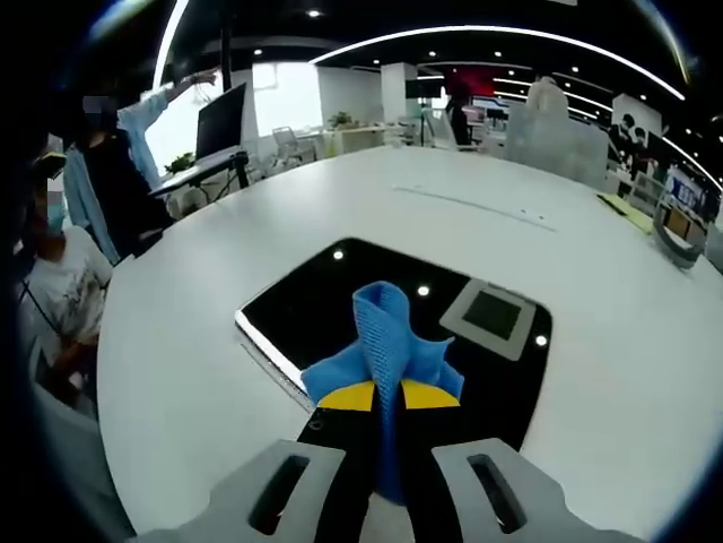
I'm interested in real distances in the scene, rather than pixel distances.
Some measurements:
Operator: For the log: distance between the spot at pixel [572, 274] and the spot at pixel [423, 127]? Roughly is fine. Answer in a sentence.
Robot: The Euclidean distance from the spot at pixel [572, 274] to the spot at pixel [423, 127] measures 386cm.
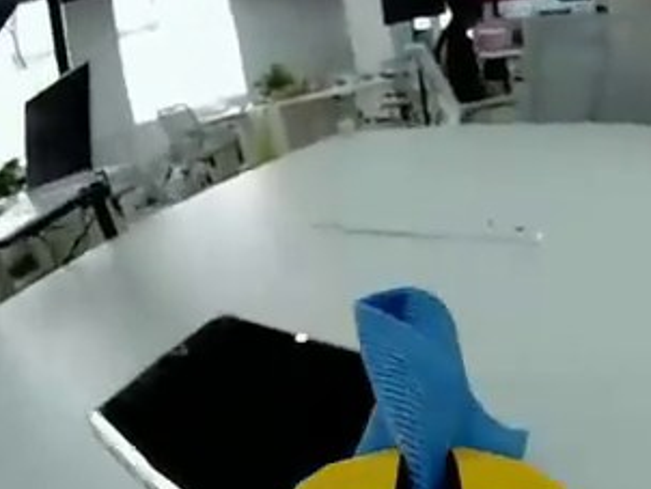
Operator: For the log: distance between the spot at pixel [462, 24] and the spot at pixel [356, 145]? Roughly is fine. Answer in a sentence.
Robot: The Euclidean distance from the spot at pixel [462, 24] to the spot at pixel [356, 145] measures 137cm.
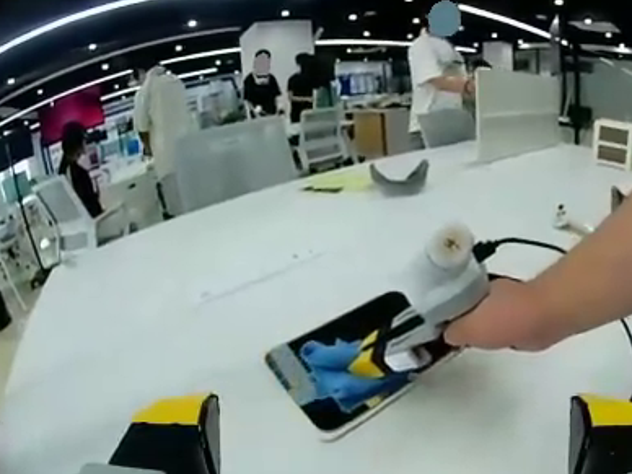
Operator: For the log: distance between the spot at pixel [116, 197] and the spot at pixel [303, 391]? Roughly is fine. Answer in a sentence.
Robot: The Euclidean distance from the spot at pixel [116, 197] to the spot at pixel [303, 391] measures 255cm.
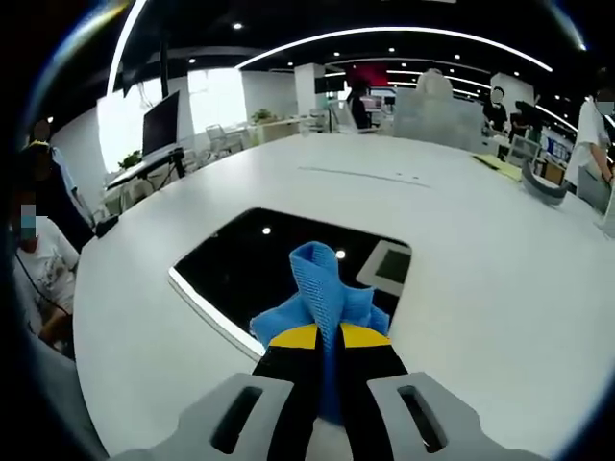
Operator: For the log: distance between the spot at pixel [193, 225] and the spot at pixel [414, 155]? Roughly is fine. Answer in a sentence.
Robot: The Euclidean distance from the spot at pixel [193, 225] to the spot at pixel [414, 155] measures 60cm.
